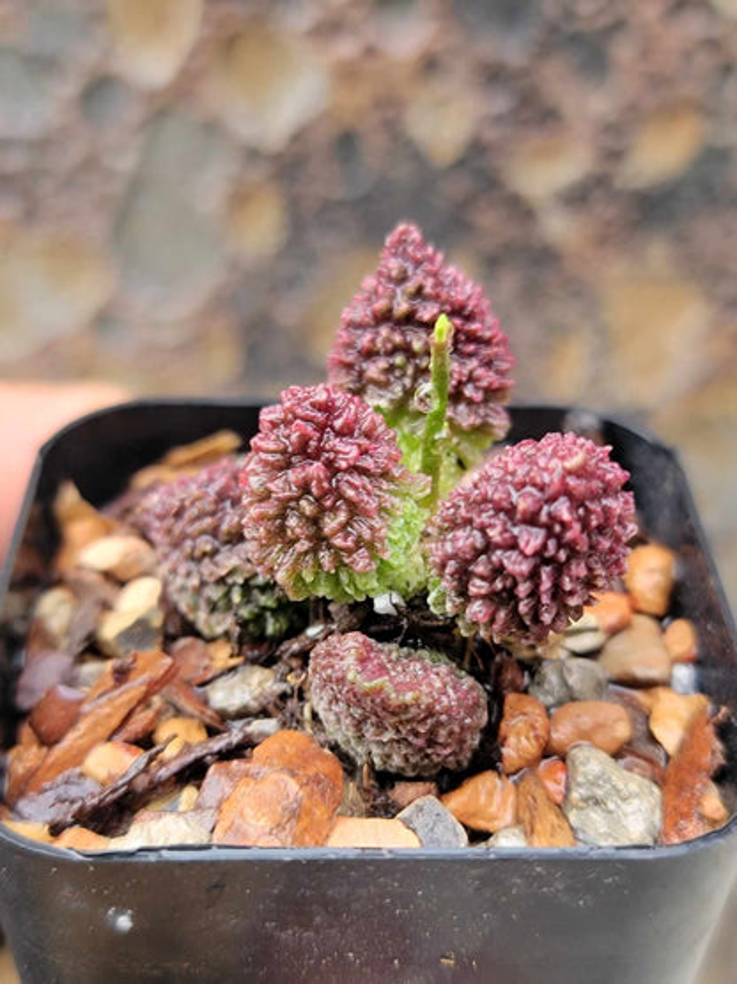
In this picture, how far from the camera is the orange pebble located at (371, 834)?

12.6 centimetres

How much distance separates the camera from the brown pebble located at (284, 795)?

12.7 centimetres

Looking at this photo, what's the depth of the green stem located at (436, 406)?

13.5 centimetres

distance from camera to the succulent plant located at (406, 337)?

14.0 centimetres

